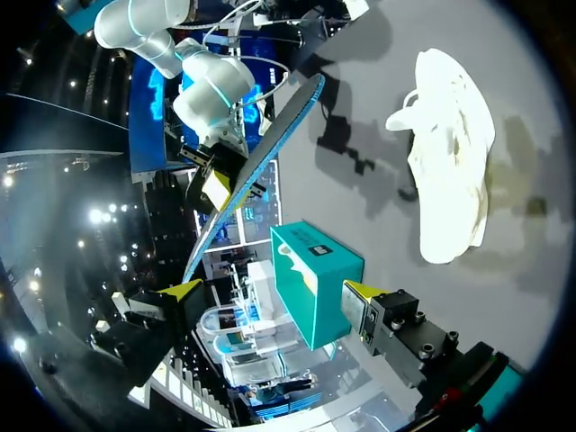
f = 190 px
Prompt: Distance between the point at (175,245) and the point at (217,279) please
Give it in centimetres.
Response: Around 189.0cm.

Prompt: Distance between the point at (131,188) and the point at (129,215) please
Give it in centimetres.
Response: Around 79.5cm.

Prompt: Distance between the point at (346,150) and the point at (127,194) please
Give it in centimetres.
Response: Around 593.5cm.

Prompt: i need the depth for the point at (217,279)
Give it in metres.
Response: Around 6.104m.

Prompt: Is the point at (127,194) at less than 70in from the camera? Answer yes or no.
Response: No.

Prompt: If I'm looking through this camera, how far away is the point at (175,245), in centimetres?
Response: Around 529.2cm.

